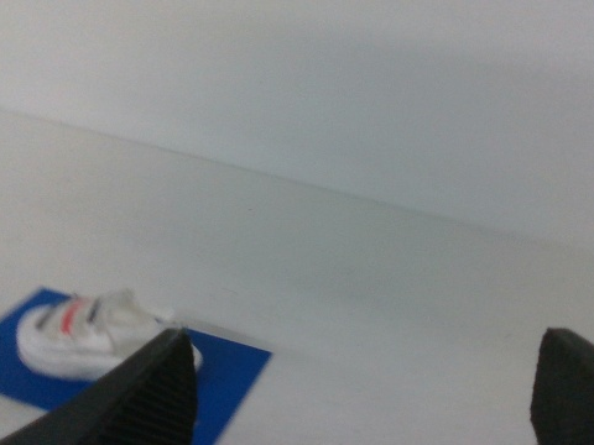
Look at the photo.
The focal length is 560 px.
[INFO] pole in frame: nope
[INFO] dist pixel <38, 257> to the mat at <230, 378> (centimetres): 21.8
